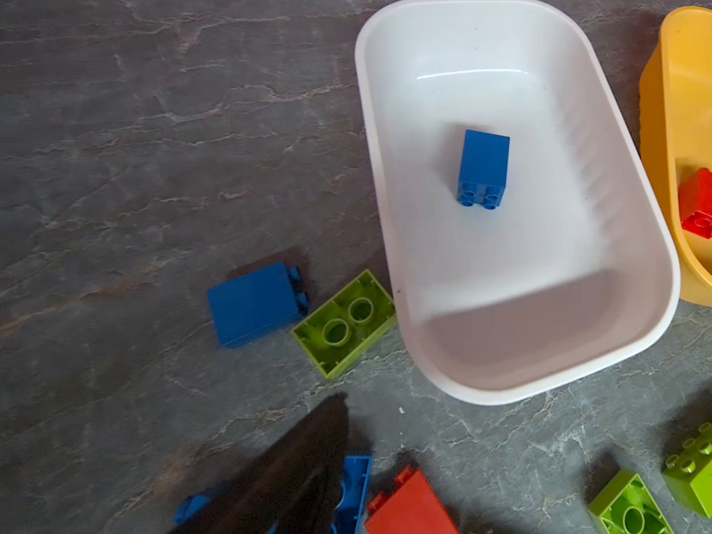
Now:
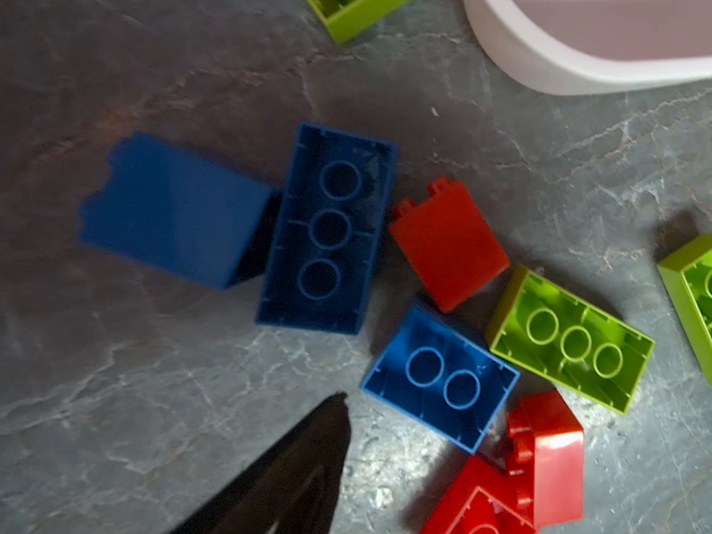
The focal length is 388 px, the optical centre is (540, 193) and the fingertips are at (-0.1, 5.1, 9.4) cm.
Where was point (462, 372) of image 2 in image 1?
out of view
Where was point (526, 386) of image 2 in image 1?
out of view
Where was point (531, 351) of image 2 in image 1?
out of view
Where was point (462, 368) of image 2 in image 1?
out of view
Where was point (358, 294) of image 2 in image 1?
out of view
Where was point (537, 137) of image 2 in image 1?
[480, 412]
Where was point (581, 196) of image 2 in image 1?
[518, 456]
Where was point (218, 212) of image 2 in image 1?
out of view
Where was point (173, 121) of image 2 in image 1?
[213, 463]
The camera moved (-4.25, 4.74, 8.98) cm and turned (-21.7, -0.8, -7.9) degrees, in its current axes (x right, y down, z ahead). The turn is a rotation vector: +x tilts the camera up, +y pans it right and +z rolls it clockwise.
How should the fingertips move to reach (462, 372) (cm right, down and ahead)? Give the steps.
Same point in image 1: out of view, so can't triangulate
Depth ≈ 14.4 cm
Right of the camera ≈ -2.9 cm
Down from the camera ≈ 6.2 cm
Offset = (right, down, depth) − fingertips = (-2.9, 6.2, 14.4) − (-0.1, 5.1, 9.4) = (-2.8, 1.1, 5.0) cm
Would closing now pinch that exact spot? no
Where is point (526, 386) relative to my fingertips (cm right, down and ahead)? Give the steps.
Same point in image 1: out of view, so can't triangulate
Depth ≈ 17.1 cm
Right of the camera ≈ -0.6 cm
Down from the camera ≈ 7.9 cm
Offset = (right, down, depth) − fingertips = (-0.6, 7.9, 17.1) − (-0.1, 5.1, 9.4) = (-0.5, 2.8, 7.7) cm
Would closing now pinch that exact spot? no
